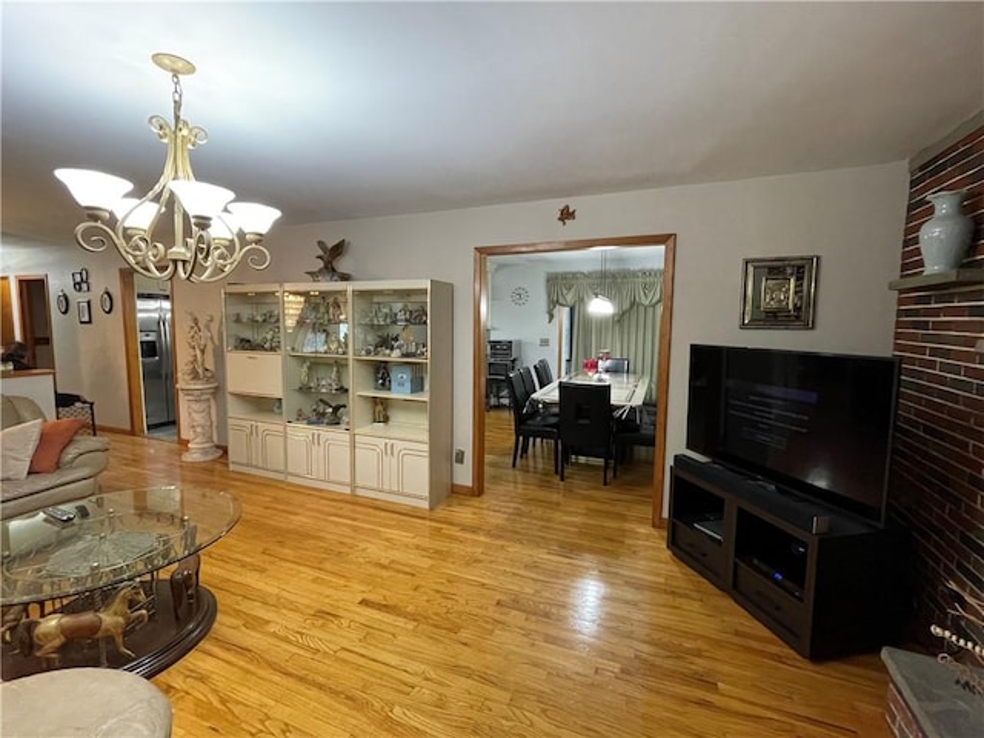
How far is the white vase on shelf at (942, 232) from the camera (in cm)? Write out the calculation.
Edges: (944, 191), (944, 273)
Actual span ~ 34.6 cm
Span in pixels = 273 - 191 = 82 px
Focal length ~ 450 px
Distance = focal length * actual span / span in pixels = 450 * 34.6 / 82 = 189.9 cm
